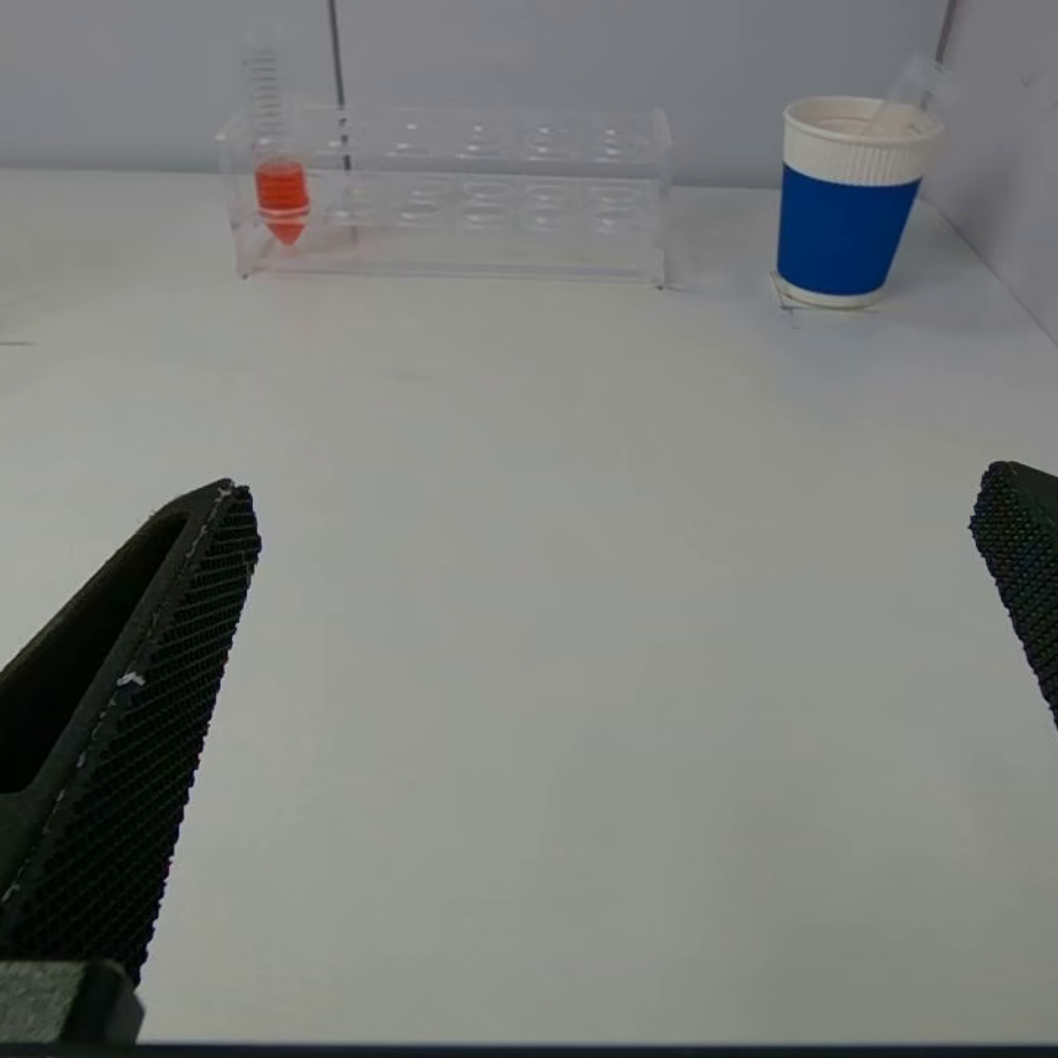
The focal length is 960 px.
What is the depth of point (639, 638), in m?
0.31
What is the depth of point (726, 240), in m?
0.58
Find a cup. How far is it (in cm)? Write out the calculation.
Pixel: (851, 163)
Edge pixels: (853, 307), (865, 97)
Span in pixels = sqrt((865 - 853)^2 + (307 - 97)^2) = 210 px
Real span ≈ 10.9 cm
Distance from the camera = focal length * real span / span in pixels = 960 * 10.9 / 210 = 49.8 cm
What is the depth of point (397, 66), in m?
0.63
